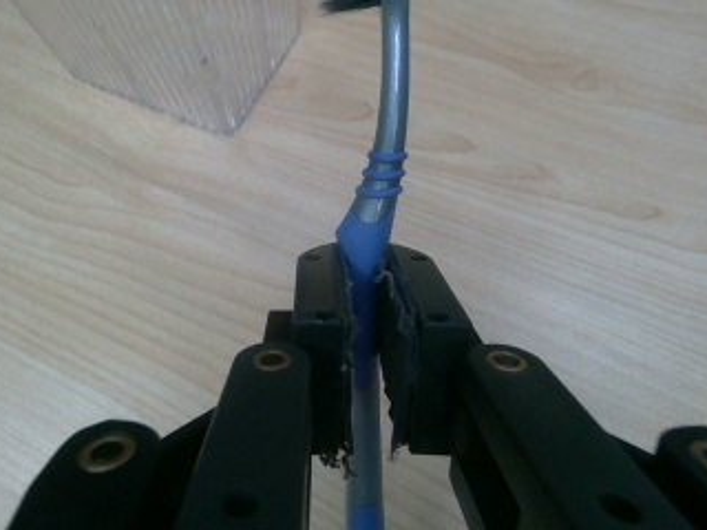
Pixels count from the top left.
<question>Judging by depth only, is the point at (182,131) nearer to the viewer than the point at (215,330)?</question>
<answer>no</answer>
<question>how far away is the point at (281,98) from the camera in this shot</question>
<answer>23.4 cm</answer>
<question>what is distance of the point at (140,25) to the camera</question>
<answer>16.9 cm</answer>
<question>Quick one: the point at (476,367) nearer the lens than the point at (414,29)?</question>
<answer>yes</answer>
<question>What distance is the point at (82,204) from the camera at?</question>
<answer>21.1 cm</answer>
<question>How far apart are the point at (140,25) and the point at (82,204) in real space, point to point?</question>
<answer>8.7 cm</answer>
